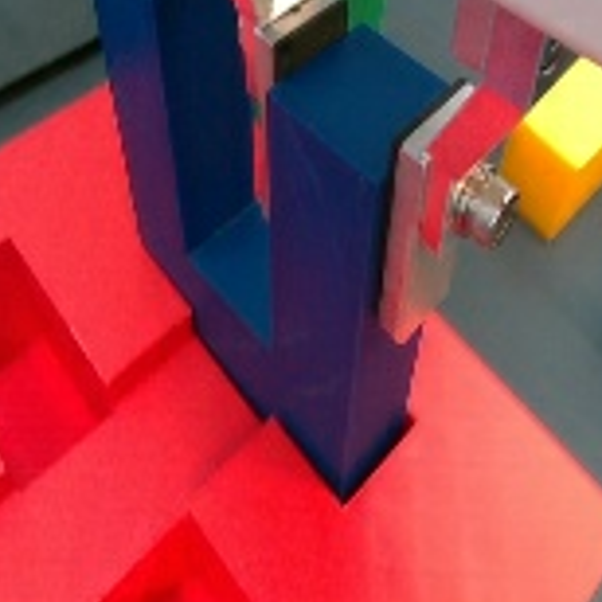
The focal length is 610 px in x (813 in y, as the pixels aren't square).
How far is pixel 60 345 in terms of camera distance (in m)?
0.229

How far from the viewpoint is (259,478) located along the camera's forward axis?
0.593 ft

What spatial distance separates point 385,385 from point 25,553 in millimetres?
110

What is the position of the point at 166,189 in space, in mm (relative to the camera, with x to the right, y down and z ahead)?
(-40, -25, 187)

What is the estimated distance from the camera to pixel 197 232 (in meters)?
0.196

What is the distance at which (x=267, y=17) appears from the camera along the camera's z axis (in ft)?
0.430

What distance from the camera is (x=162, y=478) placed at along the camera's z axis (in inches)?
7.44

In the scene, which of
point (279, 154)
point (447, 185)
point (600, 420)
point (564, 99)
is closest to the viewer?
point (447, 185)

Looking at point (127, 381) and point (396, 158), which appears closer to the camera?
point (396, 158)

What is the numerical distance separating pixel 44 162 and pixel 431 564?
179mm

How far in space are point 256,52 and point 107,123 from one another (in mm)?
136

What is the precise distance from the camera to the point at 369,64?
0.137 metres

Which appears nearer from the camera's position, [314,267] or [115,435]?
[314,267]

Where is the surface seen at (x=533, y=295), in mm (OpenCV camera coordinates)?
(112, -2, 294)

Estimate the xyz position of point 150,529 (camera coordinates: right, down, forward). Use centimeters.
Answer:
(-4.5, 5.2, 18.1)

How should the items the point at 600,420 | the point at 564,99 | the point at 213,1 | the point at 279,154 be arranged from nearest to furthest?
the point at 279,154, the point at 213,1, the point at 600,420, the point at 564,99

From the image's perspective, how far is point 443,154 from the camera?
11.1 cm

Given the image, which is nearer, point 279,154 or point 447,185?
point 447,185

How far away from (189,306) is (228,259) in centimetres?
2.3

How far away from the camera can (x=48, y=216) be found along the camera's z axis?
0.738ft

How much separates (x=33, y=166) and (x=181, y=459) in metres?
0.108

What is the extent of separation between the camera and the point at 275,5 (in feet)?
0.432

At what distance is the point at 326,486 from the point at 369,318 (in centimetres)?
5.8
